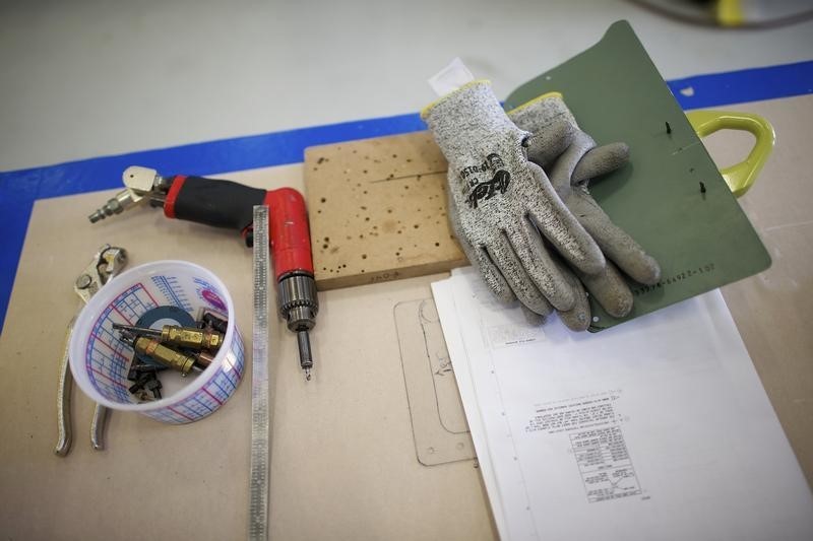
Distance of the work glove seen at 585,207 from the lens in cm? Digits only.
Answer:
43.5
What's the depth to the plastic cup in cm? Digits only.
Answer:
43.7
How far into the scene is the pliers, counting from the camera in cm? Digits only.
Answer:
48.4
